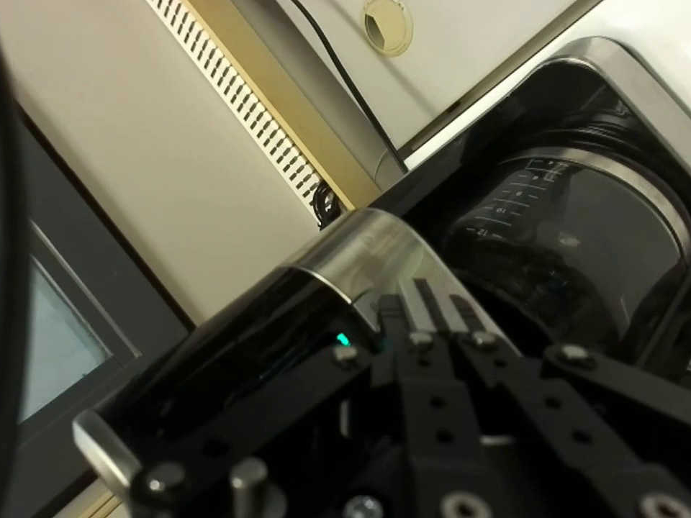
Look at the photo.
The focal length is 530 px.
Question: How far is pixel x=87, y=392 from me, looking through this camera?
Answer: approx. 0.479 m

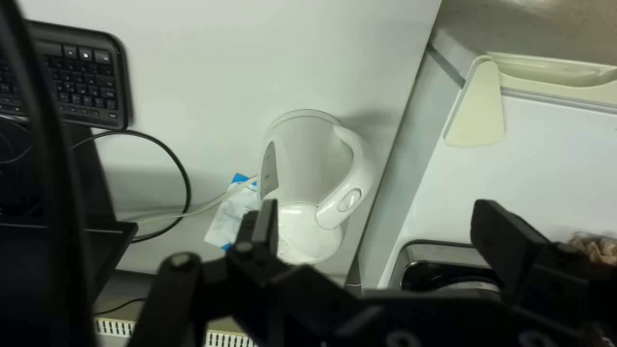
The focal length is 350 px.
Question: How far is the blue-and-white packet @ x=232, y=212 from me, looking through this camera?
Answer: approx. 0.752 m

